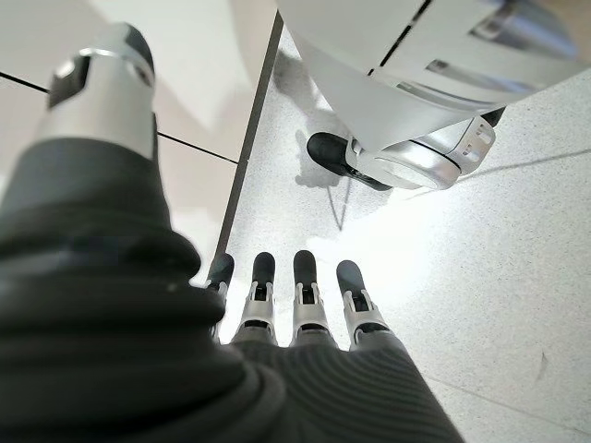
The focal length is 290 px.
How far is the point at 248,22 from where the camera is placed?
1.516ft

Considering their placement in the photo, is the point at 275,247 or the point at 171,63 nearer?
the point at 171,63

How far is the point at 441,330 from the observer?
567mm

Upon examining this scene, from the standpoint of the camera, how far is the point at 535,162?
0.537 meters

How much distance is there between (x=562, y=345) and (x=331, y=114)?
605 millimetres

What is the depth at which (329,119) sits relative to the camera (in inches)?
23.45

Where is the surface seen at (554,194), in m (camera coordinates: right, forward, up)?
(0.504, 0.534, 0.020)

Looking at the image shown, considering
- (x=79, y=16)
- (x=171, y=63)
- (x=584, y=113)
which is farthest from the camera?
(x=584, y=113)

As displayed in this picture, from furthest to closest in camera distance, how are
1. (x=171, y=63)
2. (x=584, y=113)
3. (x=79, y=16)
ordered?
(x=584, y=113) > (x=171, y=63) > (x=79, y=16)

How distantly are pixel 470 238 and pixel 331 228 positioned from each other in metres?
0.259

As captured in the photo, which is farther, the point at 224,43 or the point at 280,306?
the point at 280,306

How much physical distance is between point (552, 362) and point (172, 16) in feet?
2.694

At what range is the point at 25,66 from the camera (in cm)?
21.2

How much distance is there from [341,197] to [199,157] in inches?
11.63

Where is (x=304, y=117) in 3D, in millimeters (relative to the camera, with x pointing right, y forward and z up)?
(59, 598, 182)

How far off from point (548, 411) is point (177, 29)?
2.852ft

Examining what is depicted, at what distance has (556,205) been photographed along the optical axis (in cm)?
53.3

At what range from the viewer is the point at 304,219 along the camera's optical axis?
0.589 metres

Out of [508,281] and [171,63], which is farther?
[508,281]

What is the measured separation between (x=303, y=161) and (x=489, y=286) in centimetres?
42.5

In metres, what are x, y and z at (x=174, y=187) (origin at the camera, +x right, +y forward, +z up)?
(-0.142, 0.406, 0.024)

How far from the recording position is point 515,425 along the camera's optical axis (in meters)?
0.550

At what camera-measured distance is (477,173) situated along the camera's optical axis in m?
0.550
